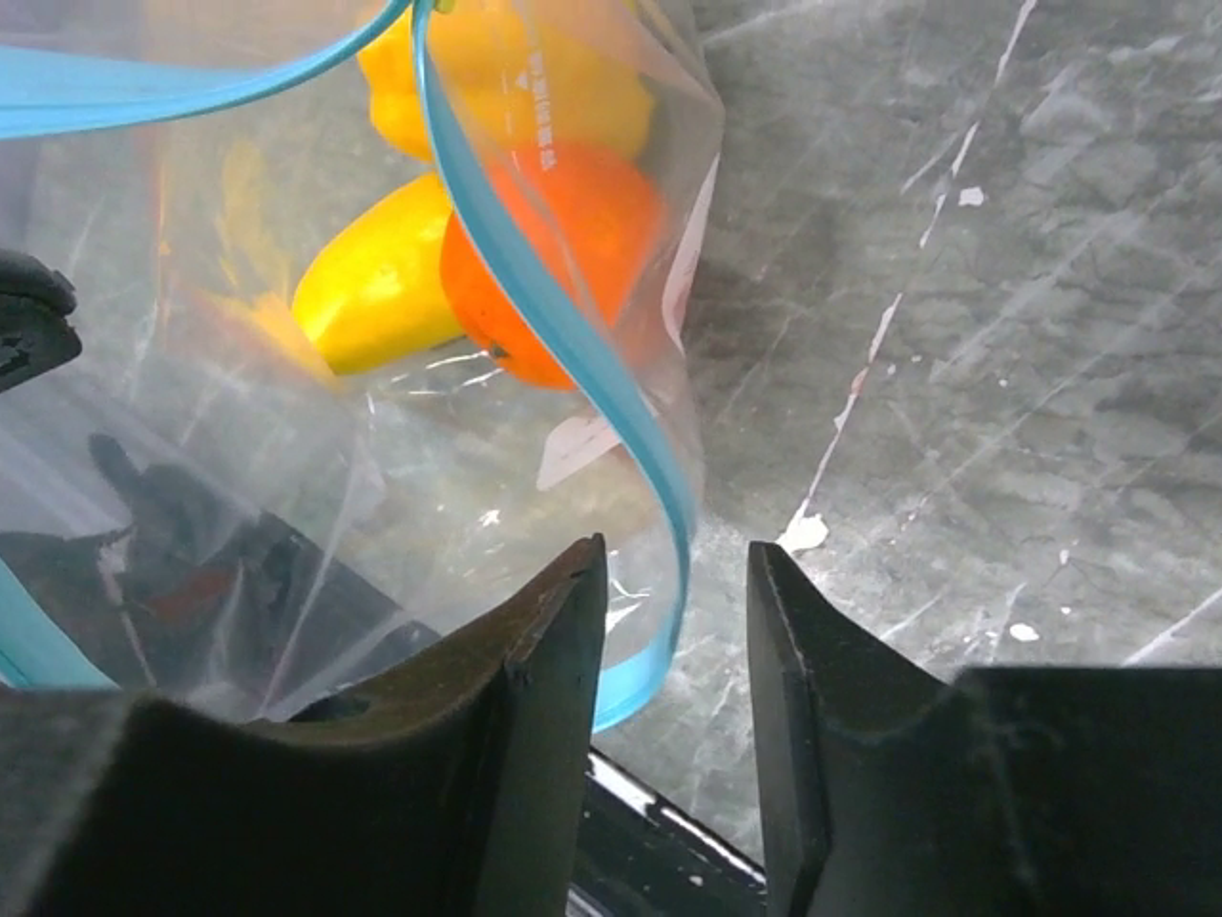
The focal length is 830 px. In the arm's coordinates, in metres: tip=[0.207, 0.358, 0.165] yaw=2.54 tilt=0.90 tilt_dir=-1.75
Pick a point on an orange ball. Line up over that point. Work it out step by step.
Orange ball: at (596, 191)
Going straight down, the gripper lands at: (898, 480)
Error right in the image ≈ -0.069 m
Error up in the image ≈ 0.088 m
Image right, in the arm's axes = (cos(yaw), sin(yaw)) = (cos(2.54), sin(2.54)) = (-0.824, 0.566)
Image up, in the arm's axes = (-sin(yaw), cos(yaw)) = (-0.566, -0.824)
Move = error right * image right + error up * image up = -0.069 * (-0.824, 0.566) + 0.088 * (-0.566, -0.824) = (0.007, -0.112) m
New position = tip + move = (0.207, 0.358) + (0.007, -0.112) = (0.214, 0.246) m
Distance to move = sqrt(0.007^2 + (-0.112)^2) = 0.112 m
Already lined up (within 0.02 m)? 0.112 >= 0.02, so no
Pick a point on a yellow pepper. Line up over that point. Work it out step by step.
Yellow pepper: at (371, 310)
Going straight down, the gripper lands at: (898, 480)
Error right in the image ≈ -0.180 m
Error up in the image ≈ 0.061 m
Image right, in the arm's axes = (cos(yaw), sin(yaw)) = (cos(2.54), sin(2.54)) = (-0.824, 0.566)
Image up, in the arm's axes = (-sin(yaw), cos(yaw)) = (-0.566, -0.824)
Move = error right * image right + error up * image up = -0.180 * (-0.824, 0.566) + 0.061 * (-0.566, -0.824) = (0.114, -0.152) m
New position = tip + move = (0.207, 0.358) + (0.114, -0.152) = (0.321, 0.206) m
Distance to move = sqrt(0.114^2 + (-0.152)^2) = 0.190 m
Already lined up (within 0.02 m)? 0.190 >= 0.02, so no
